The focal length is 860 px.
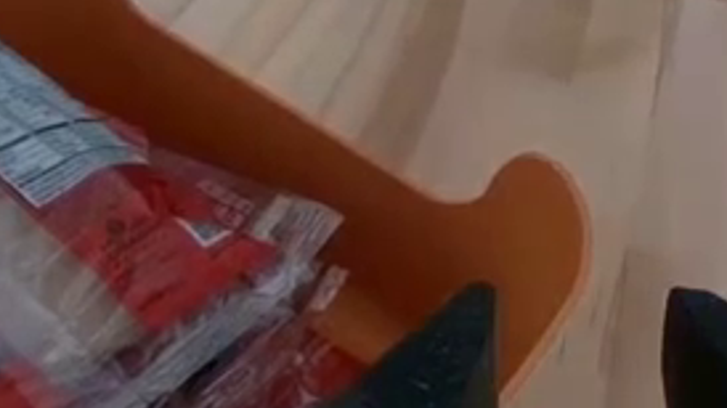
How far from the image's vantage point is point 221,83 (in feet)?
1.09

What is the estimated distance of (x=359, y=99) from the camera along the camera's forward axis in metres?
0.44

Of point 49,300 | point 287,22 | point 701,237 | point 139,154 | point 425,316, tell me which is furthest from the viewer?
point 287,22

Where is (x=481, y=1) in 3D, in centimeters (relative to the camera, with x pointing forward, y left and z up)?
(50.7, -7.1, 12.2)

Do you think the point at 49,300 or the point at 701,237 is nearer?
the point at 49,300

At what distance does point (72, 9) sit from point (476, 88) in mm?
196

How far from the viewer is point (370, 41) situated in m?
0.47

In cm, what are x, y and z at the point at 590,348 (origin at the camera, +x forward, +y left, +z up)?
(34.7, -9.4, -6.0)

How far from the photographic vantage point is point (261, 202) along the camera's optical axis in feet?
0.89

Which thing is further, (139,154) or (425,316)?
(425,316)

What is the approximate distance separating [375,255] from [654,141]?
0.621 feet

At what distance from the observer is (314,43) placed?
46.7 centimetres

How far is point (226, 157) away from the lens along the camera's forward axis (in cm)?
35.0

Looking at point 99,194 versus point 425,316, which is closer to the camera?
point 99,194

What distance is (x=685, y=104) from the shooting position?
0.46 metres

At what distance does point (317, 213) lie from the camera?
27.6cm

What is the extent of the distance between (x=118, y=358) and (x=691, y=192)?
0.30 metres

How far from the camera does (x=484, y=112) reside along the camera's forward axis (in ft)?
1.45

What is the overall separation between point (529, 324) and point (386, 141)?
193mm

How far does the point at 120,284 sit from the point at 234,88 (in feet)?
0.39

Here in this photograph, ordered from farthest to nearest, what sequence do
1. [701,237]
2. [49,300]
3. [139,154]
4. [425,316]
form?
[701,237] > [425,316] > [139,154] > [49,300]

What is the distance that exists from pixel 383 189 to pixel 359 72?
0.16 meters

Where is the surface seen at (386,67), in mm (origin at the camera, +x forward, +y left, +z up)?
(457, -13, 72)
